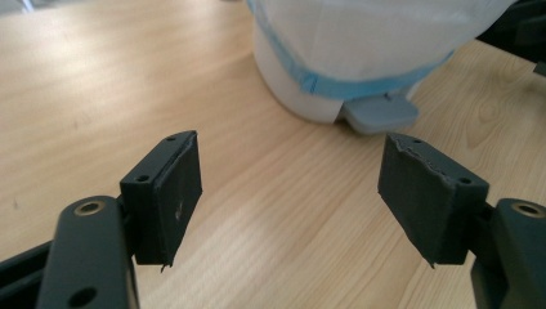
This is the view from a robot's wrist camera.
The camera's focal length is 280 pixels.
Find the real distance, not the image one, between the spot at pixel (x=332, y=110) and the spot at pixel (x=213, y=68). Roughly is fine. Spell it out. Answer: fifteen centimetres
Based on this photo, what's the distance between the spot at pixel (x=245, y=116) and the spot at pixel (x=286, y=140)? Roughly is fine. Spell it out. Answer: five centimetres
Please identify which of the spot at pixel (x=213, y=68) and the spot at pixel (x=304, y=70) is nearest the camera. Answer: the spot at pixel (x=304, y=70)
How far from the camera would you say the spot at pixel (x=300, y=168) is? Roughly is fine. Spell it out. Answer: twenty-four centimetres
